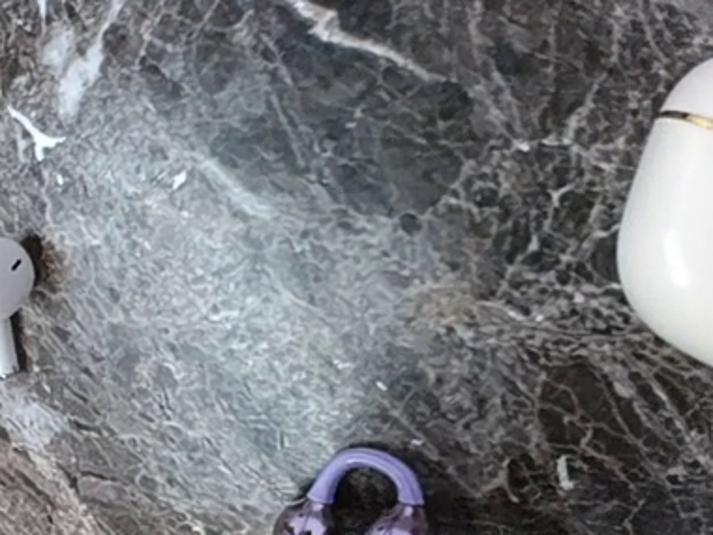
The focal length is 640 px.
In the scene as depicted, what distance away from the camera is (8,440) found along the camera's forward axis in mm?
133

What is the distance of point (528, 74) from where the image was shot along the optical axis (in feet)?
0.31

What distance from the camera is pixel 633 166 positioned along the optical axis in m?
0.09

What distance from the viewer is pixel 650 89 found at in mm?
90

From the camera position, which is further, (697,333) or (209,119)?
(209,119)

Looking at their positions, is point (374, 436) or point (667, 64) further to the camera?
point (374, 436)

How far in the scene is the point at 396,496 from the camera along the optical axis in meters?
0.11

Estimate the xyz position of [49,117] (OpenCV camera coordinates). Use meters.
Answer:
(-0.062, -0.030, 0.118)

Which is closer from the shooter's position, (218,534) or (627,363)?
(627,363)

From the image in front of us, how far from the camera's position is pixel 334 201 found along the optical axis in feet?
0.34

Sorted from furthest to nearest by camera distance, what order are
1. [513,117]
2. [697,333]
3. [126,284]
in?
[126,284]
[513,117]
[697,333]

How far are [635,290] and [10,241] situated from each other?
114 mm

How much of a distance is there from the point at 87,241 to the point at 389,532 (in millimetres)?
78

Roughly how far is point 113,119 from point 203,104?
2.0 cm

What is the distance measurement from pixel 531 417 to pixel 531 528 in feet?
0.07

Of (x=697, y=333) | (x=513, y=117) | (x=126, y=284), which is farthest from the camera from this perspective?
(x=126, y=284)

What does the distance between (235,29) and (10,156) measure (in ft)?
0.19

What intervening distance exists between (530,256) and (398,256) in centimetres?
2.1

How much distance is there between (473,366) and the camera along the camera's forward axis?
103mm

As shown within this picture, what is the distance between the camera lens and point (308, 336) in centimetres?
11.0

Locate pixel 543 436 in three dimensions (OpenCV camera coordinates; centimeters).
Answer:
(3.1, 2.8, 10.2)

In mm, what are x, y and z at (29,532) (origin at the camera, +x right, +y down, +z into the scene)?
(-81, 66, 136)

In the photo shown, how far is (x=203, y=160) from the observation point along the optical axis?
0.11m
